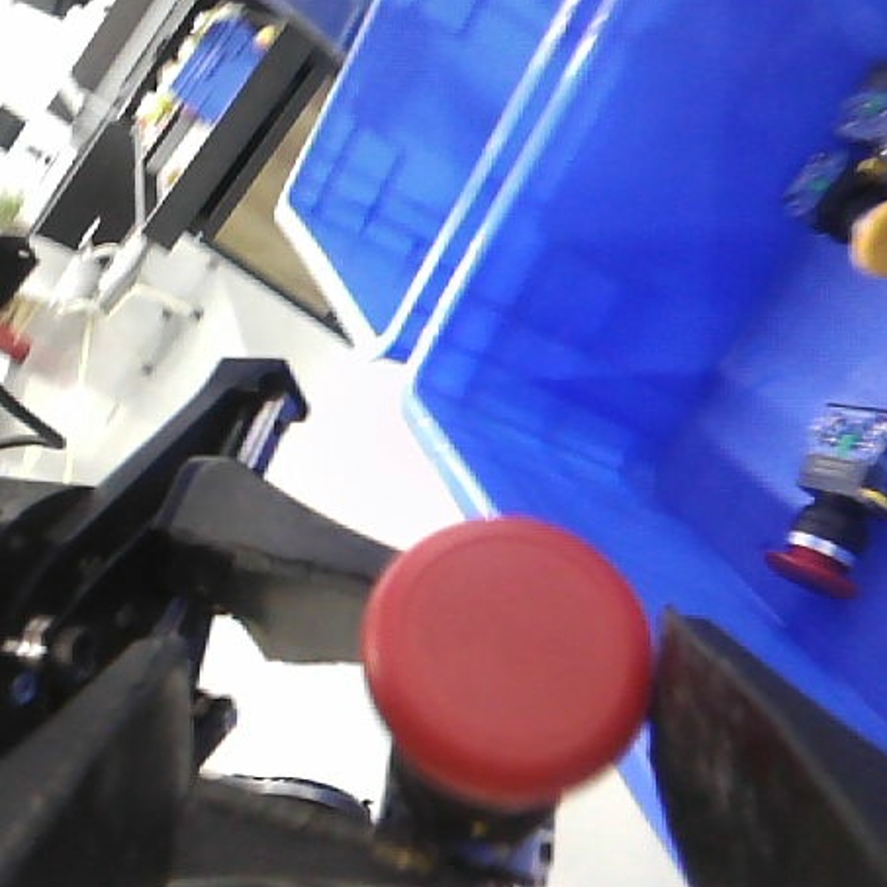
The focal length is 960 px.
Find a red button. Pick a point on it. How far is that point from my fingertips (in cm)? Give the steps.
Where the fingertips would meet: pixel (420, 698), depth ≈ 11.7 cm
Red button: pixel (506, 635), depth ≈ 11.6 cm
Ahead = object depth − fingertip depth = 11.6 − 11.7 = -0.1 cm
Right of the fingertips ≈ 1.0 cm
Down from the fingertips ≈ -0.8 cm
Total distance = √(ahead² + right² + down²) = √((-0.1)² + 1.0² + (-0.8)²) = 1.3 cm
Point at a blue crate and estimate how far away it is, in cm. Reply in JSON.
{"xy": [639, 335], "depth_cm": 51.3}
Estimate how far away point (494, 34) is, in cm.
88.1
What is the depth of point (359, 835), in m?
0.16
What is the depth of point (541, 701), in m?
0.11
